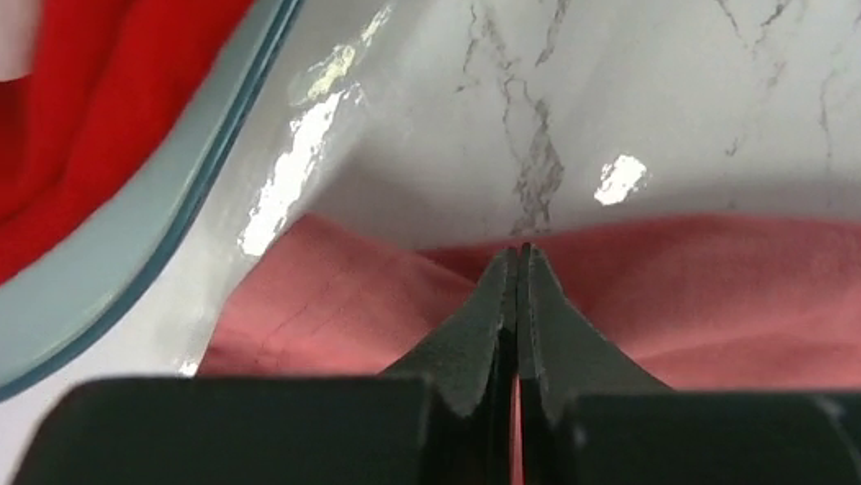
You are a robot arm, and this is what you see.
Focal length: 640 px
L/R offset to the bright red t-shirt seen at 139,2	38 millimetres left
L/R offset to the teal plastic basket seen at 157,233	45 millimetres left
